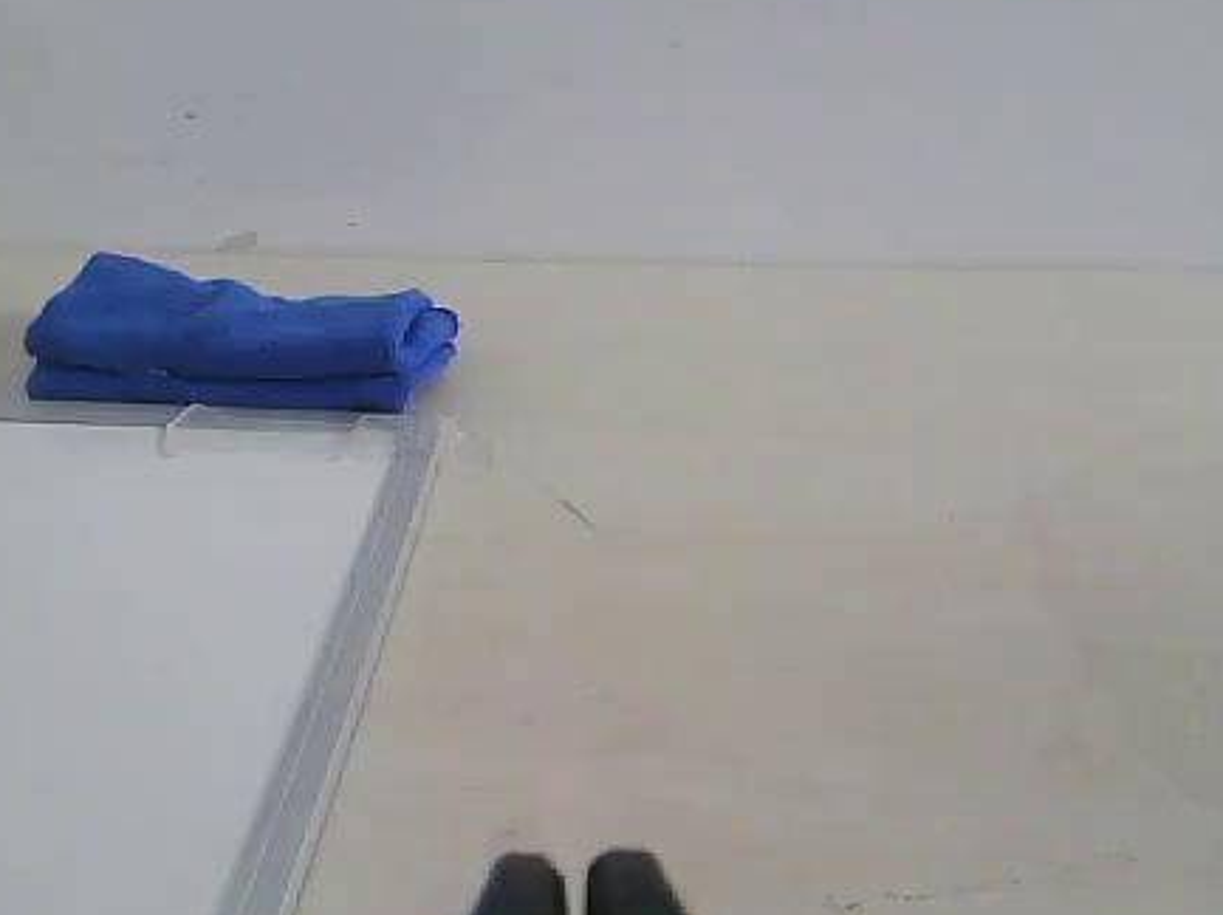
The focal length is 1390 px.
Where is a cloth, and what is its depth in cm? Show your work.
Position in the image: (247, 337)
Endpoints: (27, 325), (459, 342)
Span in pixels = sqrt((459 - 27)**2 + (342 - 325)**2) = 432 px
Physical span ~ 16.4 cm
Distance from the camera = focal length * physical span / span in pixels = 1390 * 16.4 / 432 = 52.8 cm
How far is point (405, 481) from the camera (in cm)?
49.8
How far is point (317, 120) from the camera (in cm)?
63.6
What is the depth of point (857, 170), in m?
0.628
